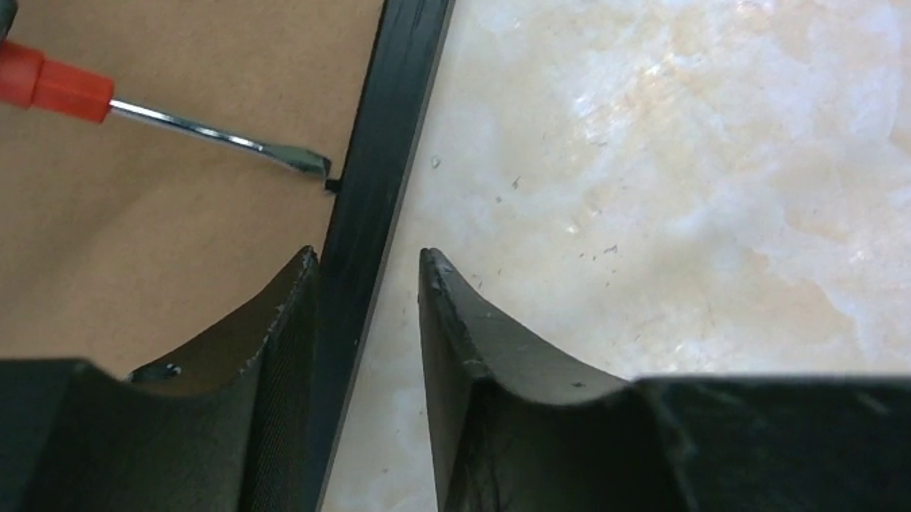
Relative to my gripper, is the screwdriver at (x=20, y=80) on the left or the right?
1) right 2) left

2)

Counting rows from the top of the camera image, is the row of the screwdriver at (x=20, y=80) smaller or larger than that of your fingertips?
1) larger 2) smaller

2)

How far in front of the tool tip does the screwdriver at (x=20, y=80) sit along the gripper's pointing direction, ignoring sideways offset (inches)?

0.4 in.

